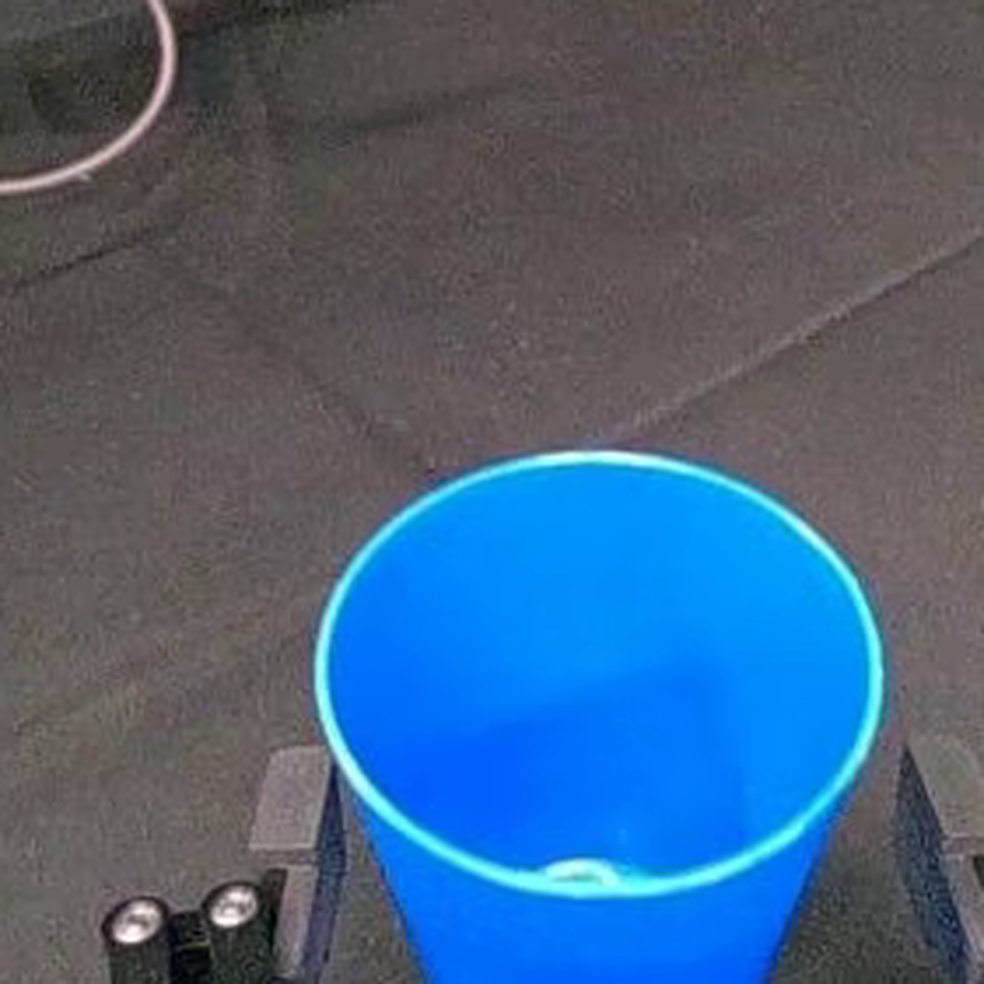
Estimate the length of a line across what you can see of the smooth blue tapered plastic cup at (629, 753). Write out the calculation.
True size ≈ 6.3 cm
Edges: (379, 855), (882, 652)
Apparent size = √((882 − 379)² + (855 − 652)²) = 542 px
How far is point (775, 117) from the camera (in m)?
0.421
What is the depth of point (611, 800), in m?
0.214
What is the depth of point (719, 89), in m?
0.436
